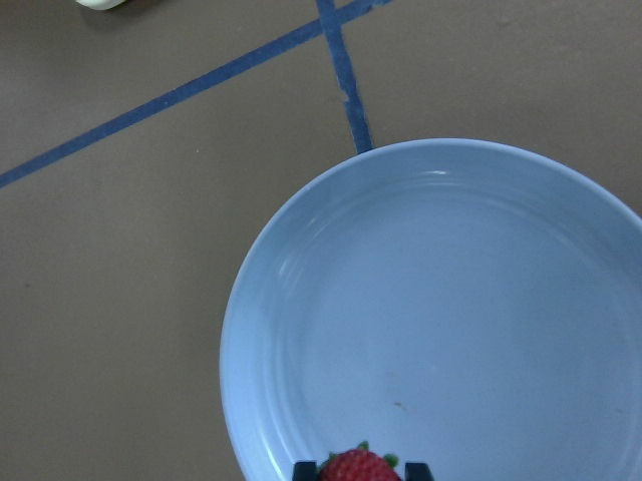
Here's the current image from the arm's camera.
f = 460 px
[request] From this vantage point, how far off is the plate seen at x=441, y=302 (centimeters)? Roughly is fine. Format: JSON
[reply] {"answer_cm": 21}
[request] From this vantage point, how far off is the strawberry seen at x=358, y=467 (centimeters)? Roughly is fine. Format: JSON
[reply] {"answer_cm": 14}
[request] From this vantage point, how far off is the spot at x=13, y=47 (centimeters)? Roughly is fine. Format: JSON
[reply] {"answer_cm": 35}
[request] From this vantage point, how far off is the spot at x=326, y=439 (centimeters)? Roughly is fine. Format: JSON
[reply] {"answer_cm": 23}
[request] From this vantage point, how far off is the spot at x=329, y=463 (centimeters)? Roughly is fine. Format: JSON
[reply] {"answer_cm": 14}
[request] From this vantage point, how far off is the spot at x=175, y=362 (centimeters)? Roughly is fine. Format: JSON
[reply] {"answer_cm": 27}
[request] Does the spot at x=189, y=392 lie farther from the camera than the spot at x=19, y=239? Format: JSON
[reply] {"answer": false}
